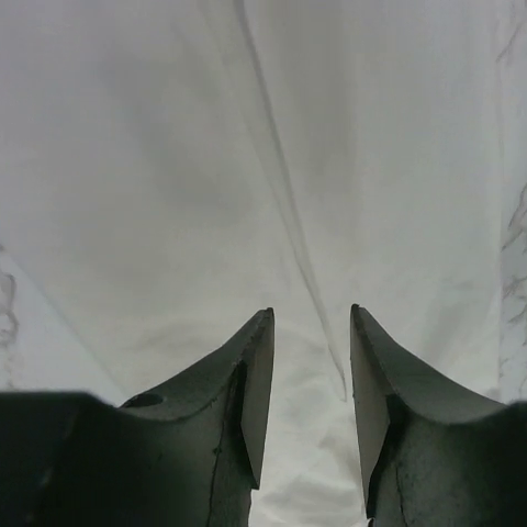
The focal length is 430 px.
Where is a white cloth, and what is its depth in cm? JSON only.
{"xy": [190, 165], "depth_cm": 17.4}
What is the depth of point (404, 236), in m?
0.233
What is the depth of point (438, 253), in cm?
24.8
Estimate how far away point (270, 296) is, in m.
0.216
